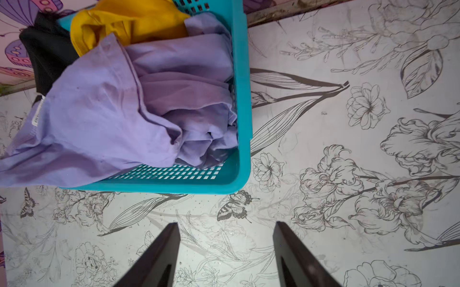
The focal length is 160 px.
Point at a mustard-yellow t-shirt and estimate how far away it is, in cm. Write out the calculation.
Pixel: (139, 21)
Opposite edges: (70, 31), (180, 11)
Span in pixels = √((180 − 70)² + (31 − 11)²) = 112 px
Physical span ≈ 13.9 cm
Depth = focal length × physical span ÷ span in pixels = 160 × 13.9 ÷ 112 = 19.9 cm
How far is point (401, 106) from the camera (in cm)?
23.7
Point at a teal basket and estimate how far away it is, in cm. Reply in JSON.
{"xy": [221, 179], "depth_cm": 21.0}
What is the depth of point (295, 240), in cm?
7.7
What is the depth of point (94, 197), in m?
0.397
